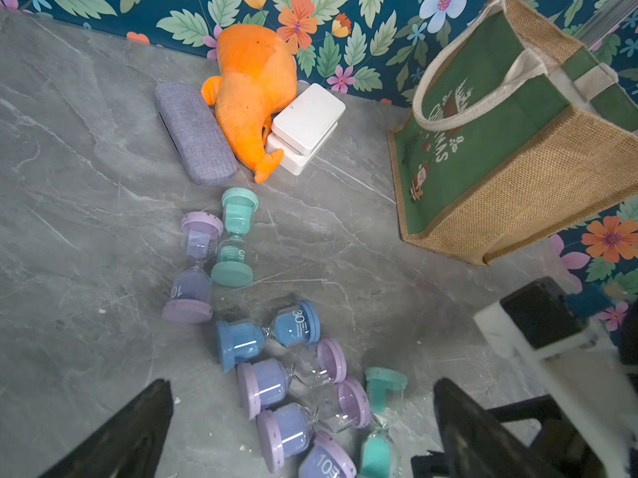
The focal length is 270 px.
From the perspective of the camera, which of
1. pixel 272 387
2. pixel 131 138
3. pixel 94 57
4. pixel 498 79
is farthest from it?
pixel 94 57

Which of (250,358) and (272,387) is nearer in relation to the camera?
(272,387)

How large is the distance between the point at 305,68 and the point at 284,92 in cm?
17.2

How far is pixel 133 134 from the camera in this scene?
0.328 m

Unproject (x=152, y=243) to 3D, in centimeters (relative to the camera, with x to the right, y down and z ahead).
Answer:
(-18.0, 0.5, 28.1)

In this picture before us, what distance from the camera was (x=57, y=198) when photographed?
0.263 meters

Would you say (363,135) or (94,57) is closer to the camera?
(94,57)

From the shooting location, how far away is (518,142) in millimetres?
286

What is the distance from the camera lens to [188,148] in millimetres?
311

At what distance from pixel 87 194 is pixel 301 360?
11.15 inches

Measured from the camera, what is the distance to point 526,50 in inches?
10.96

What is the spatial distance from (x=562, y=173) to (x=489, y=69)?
0.455ft

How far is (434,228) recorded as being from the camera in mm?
393

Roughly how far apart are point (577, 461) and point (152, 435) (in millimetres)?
190

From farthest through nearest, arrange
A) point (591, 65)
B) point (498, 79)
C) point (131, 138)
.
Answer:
point (591, 65)
point (131, 138)
point (498, 79)

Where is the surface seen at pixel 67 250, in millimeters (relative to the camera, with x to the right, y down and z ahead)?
(-244, 11, 247)

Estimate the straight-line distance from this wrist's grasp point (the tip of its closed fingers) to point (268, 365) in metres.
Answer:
0.168

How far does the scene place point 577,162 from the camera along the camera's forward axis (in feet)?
0.997

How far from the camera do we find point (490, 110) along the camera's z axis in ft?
1.017

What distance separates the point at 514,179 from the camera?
12.52 inches

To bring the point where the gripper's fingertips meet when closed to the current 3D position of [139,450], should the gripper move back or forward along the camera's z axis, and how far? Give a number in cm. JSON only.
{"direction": "back", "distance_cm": 2.2}

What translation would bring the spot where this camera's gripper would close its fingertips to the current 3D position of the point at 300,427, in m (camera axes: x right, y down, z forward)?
(-0.012, 0.104, 0.139)

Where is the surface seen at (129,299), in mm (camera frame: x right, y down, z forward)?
(-184, 55, 251)

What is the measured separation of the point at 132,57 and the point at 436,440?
0.624 metres

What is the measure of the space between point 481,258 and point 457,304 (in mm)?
89

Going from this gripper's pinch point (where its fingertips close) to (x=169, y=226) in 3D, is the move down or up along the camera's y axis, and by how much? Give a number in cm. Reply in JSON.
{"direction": "up", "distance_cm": 6.4}

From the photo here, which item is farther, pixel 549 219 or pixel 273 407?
pixel 549 219
